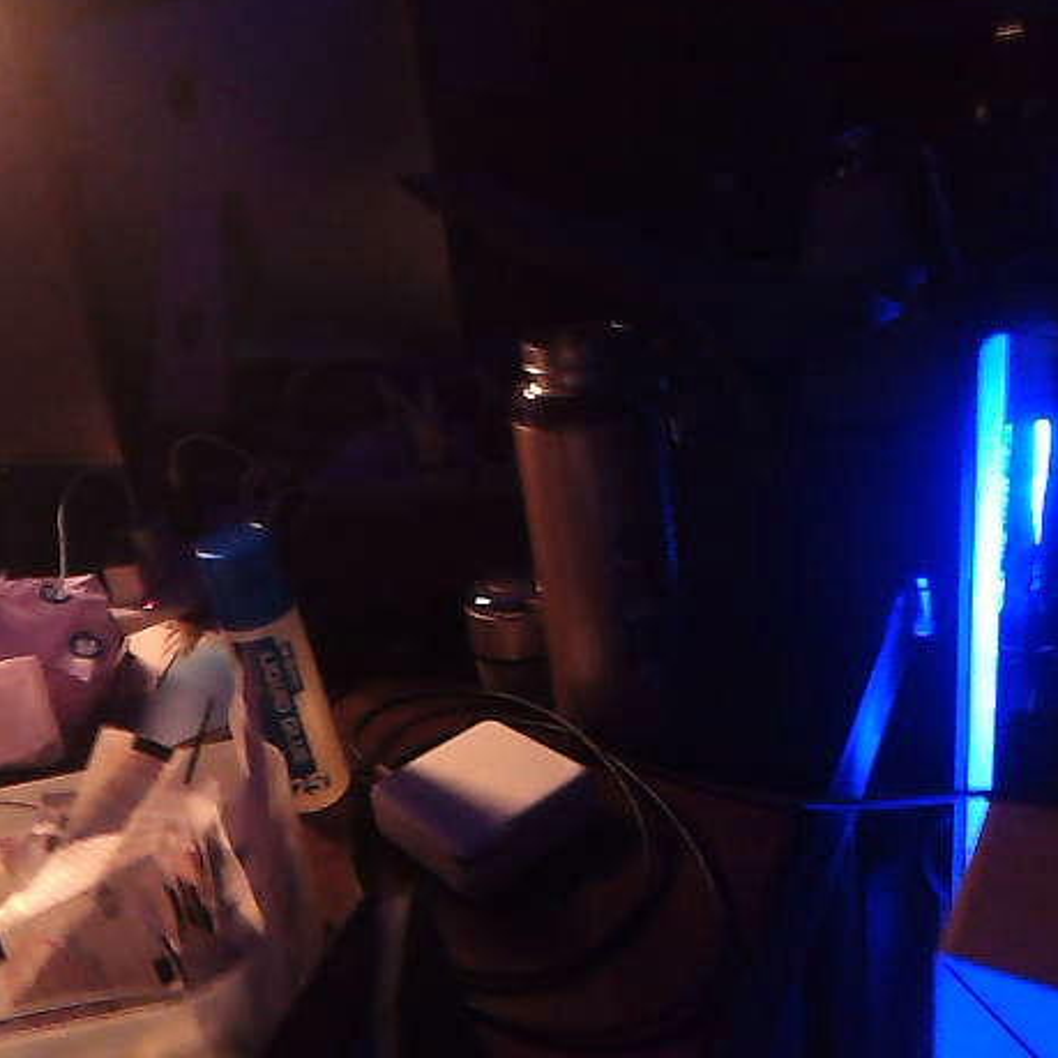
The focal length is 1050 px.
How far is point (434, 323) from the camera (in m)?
0.954
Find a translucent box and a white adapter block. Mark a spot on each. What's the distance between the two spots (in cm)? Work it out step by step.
Translucent box: at (12, 1001), depth ≈ 33.2 cm
White adapter block: at (482, 798), depth ≈ 47.2 cm
Gap across the image ≈ 14.9 cm
Depth gap = 47.2 - 33.2 = 14.0 cm
Total distance = sqrt(gap across the image^2 + depth gap^2) = sqrt(14.9^2 + 14.0^2) = 20.4 cm
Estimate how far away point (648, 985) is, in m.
0.398
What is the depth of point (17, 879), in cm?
41.0
